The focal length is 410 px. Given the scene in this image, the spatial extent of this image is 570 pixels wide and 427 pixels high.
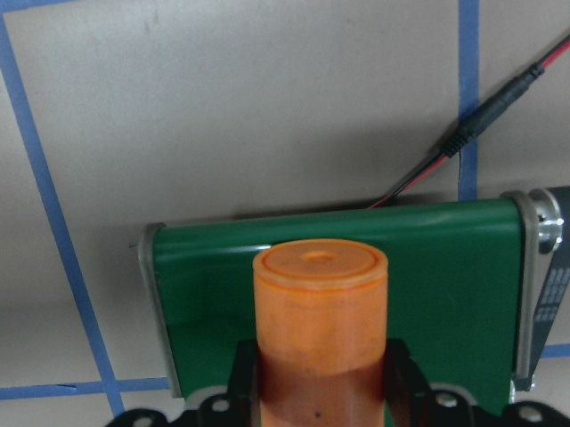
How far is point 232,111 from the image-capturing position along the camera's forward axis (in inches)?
8.80

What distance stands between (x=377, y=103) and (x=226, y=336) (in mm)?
140

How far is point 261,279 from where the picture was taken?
0.135 m

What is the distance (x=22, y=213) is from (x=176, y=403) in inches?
6.36

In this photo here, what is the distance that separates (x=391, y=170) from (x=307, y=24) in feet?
0.291

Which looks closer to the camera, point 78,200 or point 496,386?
point 496,386

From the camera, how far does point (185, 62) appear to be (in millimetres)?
216

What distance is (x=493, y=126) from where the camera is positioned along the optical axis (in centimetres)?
22.1

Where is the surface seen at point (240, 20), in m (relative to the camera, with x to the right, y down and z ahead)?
(-0.024, -0.099, 0.209)

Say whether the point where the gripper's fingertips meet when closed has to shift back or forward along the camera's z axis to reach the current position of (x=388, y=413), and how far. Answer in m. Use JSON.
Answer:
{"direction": "forward", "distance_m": 0.024}

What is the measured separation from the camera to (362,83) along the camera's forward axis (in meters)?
0.216

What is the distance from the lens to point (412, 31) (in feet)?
0.681

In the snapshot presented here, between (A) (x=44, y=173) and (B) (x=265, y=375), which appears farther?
(A) (x=44, y=173)

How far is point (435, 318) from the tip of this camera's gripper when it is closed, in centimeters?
5.5

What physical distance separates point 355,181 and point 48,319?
8.57 inches

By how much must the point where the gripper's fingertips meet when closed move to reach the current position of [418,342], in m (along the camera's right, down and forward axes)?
(0.045, -0.001, 0.021)

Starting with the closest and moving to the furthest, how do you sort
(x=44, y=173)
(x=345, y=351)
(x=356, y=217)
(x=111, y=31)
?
(x=345, y=351)
(x=356, y=217)
(x=111, y=31)
(x=44, y=173)

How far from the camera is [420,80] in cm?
21.5

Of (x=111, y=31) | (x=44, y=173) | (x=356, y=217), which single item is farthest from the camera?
(x=44, y=173)

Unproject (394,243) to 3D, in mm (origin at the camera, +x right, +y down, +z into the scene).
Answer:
(44, 12, 169)

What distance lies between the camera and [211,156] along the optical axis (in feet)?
0.760

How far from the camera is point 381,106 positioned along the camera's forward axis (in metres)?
0.220

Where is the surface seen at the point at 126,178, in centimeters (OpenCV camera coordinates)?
(-9.3, -2.1, 23.8)

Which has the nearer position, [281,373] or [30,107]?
[281,373]

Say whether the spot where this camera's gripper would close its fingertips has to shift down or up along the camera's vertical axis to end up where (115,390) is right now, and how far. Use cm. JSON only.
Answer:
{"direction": "down", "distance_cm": 6.4}

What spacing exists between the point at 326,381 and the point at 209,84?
0.525ft

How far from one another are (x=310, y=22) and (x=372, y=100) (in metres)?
0.051
